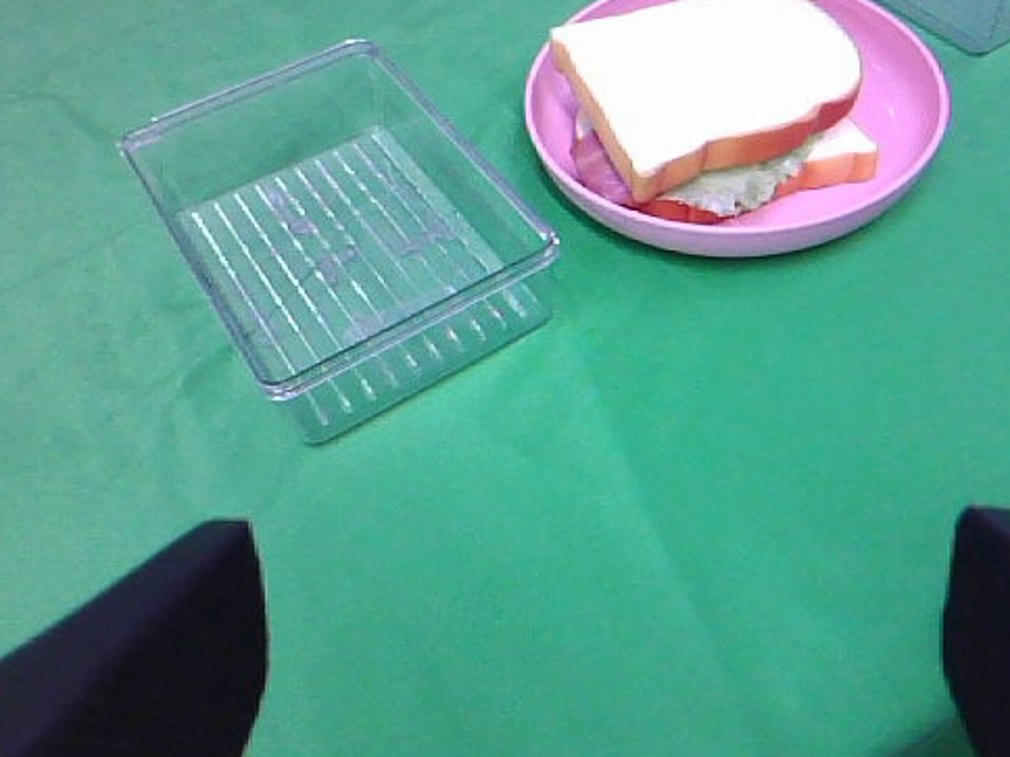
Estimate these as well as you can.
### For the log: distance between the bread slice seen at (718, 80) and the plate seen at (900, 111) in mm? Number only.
107

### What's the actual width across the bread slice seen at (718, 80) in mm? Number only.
135

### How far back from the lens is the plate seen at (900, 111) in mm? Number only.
531

